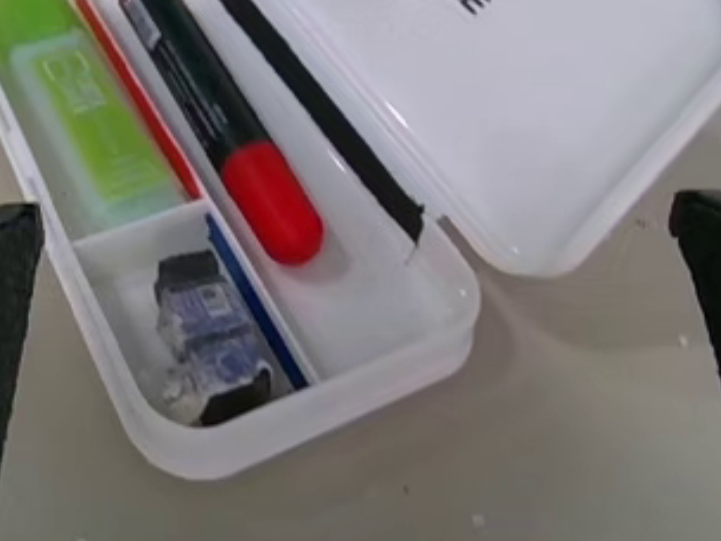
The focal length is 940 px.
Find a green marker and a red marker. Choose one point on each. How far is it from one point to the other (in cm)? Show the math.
Green marker: at (86, 124), depth ≈ 26.2 cm
Red marker: at (259, 179), depth ≈ 24.9 cm
Difference across the image ≈ 5.1 cm
Depth difference = 26.2 - 24.9 = 1.3 cm
Distance = √(difference across the image² + depth difference²) = √(5.1² + 1.3²) = 5.3 cm
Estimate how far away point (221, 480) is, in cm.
20.9
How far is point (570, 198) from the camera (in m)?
0.210
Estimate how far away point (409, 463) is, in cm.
21.1
